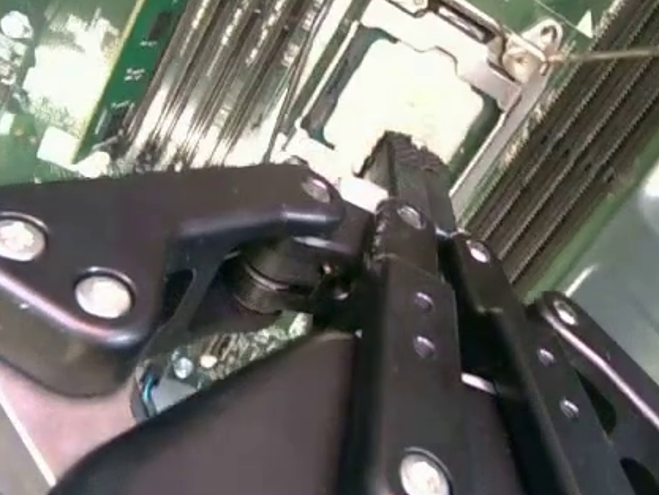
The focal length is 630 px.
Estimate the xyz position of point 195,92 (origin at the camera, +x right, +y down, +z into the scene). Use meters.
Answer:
(-0.044, -0.051, 0.204)

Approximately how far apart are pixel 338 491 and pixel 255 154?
163mm

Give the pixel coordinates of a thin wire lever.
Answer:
(653,51)

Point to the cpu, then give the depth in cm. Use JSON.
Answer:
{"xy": [403, 97], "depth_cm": 20.1}

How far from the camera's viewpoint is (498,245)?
23.4 cm

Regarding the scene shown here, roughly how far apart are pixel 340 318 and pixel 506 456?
35 mm

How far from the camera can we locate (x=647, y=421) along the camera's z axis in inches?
3.88

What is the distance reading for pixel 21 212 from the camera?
0.074 m

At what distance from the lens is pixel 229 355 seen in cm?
25.8

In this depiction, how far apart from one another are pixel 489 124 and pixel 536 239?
52 millimetres

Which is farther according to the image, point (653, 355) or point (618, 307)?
point (618, 307)

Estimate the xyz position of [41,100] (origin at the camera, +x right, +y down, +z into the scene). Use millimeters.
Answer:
(-95, -49, 208)

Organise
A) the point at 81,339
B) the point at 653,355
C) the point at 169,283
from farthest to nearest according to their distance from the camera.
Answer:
the point at 653,355
the point at 169,283
the point at 81,339

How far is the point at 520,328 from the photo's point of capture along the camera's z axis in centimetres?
9.9

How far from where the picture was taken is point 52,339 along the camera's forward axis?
6.5 centimetres

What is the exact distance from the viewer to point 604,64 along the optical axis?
20.1 centimetres

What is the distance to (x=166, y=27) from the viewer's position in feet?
0.614

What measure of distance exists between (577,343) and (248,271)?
5.9 cm

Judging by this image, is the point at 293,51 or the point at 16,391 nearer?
the point at 16,391
